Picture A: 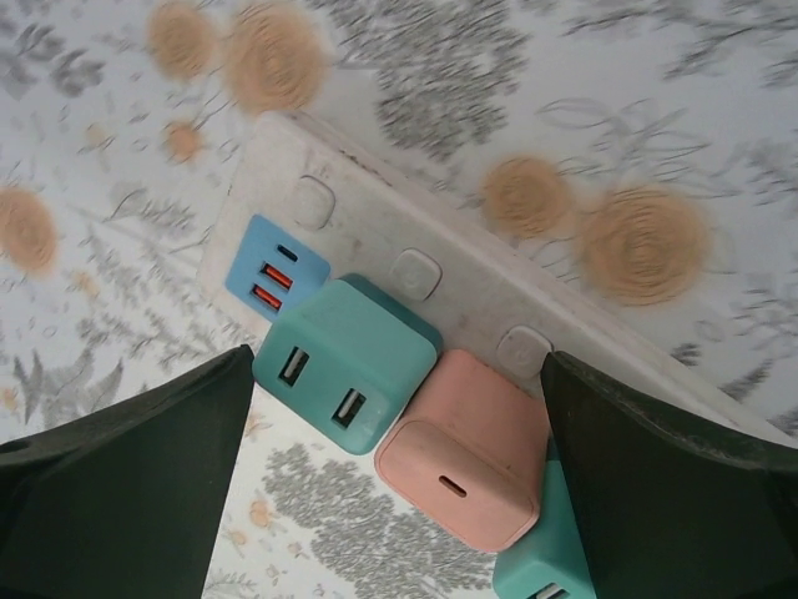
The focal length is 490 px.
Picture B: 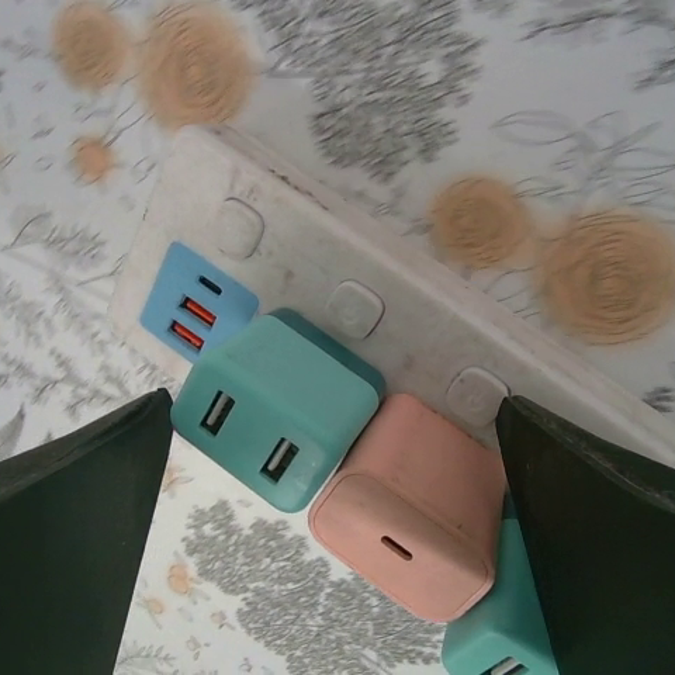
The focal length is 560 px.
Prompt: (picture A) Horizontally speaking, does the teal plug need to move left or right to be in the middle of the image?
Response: left

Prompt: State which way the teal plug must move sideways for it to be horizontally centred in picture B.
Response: left

